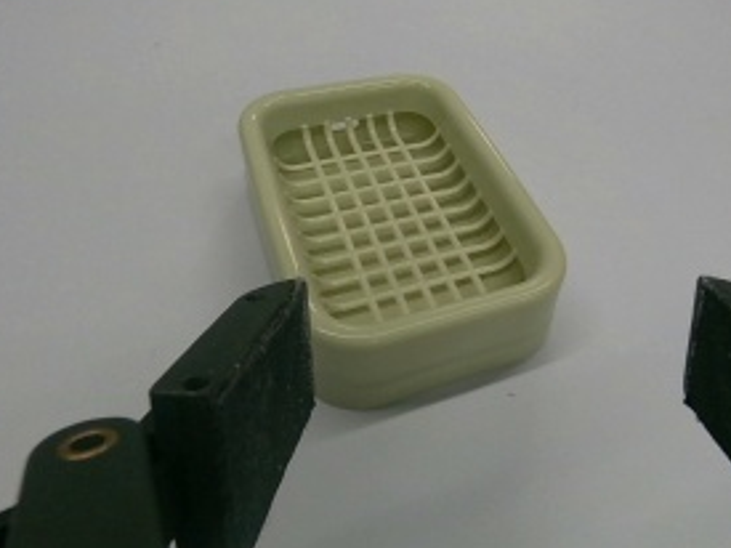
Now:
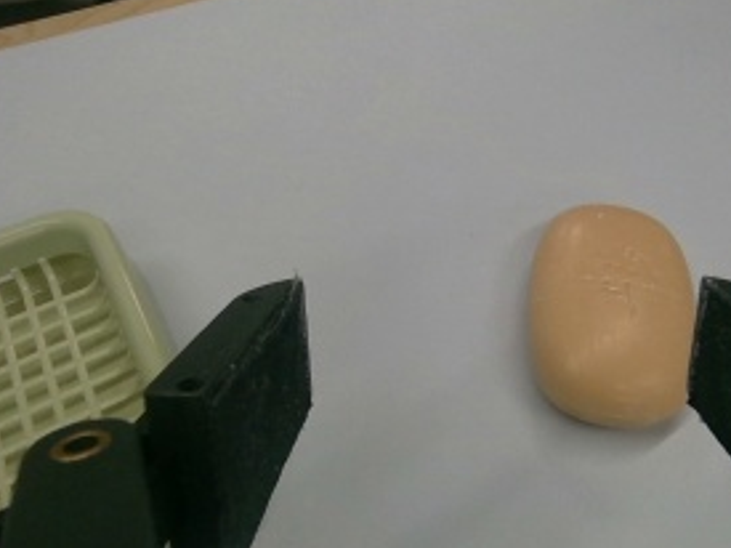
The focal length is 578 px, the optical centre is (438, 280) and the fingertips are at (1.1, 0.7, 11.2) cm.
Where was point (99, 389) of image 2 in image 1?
[452, 220]
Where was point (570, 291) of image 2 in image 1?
out of view
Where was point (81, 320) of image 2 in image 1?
[423, 165]
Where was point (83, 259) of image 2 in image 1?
[421, 119]
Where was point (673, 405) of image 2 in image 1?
out of view
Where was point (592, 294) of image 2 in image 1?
out of view
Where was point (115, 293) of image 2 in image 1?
[472, 148]
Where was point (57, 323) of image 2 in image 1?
[404, 163]
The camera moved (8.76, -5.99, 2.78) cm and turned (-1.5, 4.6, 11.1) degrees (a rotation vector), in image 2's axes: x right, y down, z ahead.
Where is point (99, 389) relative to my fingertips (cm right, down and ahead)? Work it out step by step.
Match in image 1: (452, 220)
Lens distortion: small
With the camera's turn undone = (452, 220) rotated by (1.5, -4.6, -11.1) degrees = (392, 208)
Parallax in x = 392 − 99 = 293 px
Pixels from centre = 392 − 438 = -46 px
Depth = (focal length × move right − pixels from centre × move ahead) ÷ parallax = (578 × 8.76 − (-46) × 2.78) ÷ 293 = (5063.28 − (-127.88)) ÷ 293 = 5191.16 ÷ 293 = 17.7 cm
Right of the camera = (x − centre x) × depth ÷ focal length = (99 − 438) × 17.7 ÷ 578 = -10.4 cm
Down from the camera = (y − centre y) × depth ÷ focal length = (389 − 280) × 17.7 ÷ 578 = 3.3 cm
From the fingertips = (right, down, depth) − fingertips = (-10.4, 3.3, 17.7) − (1.1, 0.7, 11.2) = (-11.5, 2.6, 6.5) cm
Would the fingertips close on that exact spot? no
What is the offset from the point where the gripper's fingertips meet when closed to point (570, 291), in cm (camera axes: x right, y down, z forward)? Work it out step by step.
Match in image 1: out of view, so can't triangulate
Depth ≈ 19.3 cm
Right of the camera = (x − centre x) × depth ÷ focal length = (570 − 438) × 19.3 ÷ 578 = 4.4 cm
Down from the camera = (y − centre y) × depth ÷ focal length = (291 − 280) × 19.3 ÷ 578 = 0.4 cm
From the fingertips = (right, down, depth) − fingertips = (4.4, 0.4, 19.3) − (1.1, 0.7, 11.2) = (3.3, -0.3, 8.1) cm
Would the fingertips close on that exact spot? no
